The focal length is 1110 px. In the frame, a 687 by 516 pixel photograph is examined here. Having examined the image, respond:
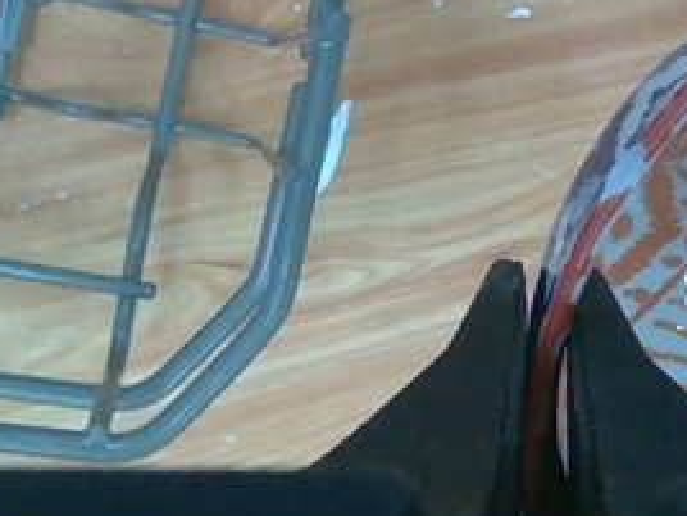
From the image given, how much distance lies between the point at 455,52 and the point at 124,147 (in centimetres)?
9.7

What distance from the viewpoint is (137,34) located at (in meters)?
0.314

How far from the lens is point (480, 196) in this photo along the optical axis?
1.098ft

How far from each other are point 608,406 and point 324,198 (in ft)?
0.780

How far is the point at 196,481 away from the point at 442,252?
30.1cm

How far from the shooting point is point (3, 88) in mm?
303

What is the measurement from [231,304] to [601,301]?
0.657 feet

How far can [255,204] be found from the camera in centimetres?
32.5

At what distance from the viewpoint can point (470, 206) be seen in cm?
33.5

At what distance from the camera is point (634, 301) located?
159 millimetres

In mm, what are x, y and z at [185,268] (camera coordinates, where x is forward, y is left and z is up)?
(326, 43, -2)

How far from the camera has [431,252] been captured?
0.335m

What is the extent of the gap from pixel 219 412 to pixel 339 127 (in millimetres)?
88

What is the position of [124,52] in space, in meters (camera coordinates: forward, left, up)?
(0.314, 0.059, 0.057)

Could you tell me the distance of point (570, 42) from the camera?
33.1cm

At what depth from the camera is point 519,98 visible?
1.087 feet

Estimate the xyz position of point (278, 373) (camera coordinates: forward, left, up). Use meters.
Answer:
(0.335, 0.017, -0.033)

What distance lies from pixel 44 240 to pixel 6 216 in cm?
1.1
